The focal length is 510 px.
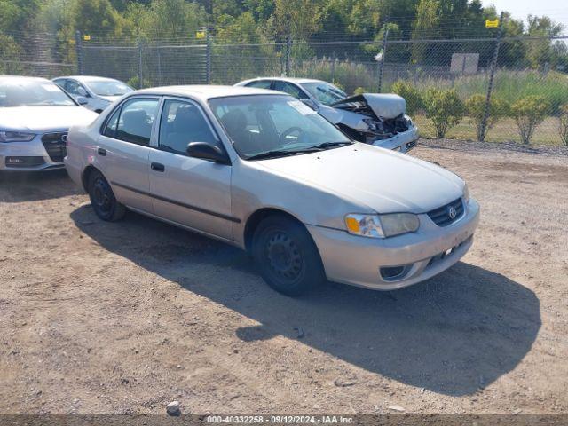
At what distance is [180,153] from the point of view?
15.5 ft

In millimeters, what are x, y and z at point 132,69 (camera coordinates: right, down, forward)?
(-6565, -6219, 22062)

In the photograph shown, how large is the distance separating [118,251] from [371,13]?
45.3m

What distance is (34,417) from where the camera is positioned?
110 inches

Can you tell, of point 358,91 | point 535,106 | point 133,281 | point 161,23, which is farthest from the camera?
point 161,23

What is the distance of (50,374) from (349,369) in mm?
1869

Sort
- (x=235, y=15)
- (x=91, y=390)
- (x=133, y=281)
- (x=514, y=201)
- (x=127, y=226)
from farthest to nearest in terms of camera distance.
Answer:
(x=235, y=15) > (x=514, y=201) > (x=127, y=226) > (x=133, y=281) > (x=91, y=390)

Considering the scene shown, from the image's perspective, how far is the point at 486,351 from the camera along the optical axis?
342cm

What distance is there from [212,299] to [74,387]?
133cm

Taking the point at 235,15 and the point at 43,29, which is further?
the point at 235,15

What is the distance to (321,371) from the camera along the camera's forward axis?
3209mm

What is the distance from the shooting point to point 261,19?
5234cm

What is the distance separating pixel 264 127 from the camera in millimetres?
4781

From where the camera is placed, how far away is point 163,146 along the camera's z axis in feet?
16.1

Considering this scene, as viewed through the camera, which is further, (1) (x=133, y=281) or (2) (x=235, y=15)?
(2) (x=235, y=15)

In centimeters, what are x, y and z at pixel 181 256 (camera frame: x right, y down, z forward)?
(-101, 43, 501)

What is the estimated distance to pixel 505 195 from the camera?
24.0 ft

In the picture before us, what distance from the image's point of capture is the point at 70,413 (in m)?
2.83

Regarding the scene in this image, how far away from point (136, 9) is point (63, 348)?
46104mm

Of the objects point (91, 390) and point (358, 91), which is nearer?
point (91, 390)

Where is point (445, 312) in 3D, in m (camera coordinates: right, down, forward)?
(1.25, 0.77, 3.94)

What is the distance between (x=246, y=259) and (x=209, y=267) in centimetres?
39

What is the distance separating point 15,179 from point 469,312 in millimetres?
7040
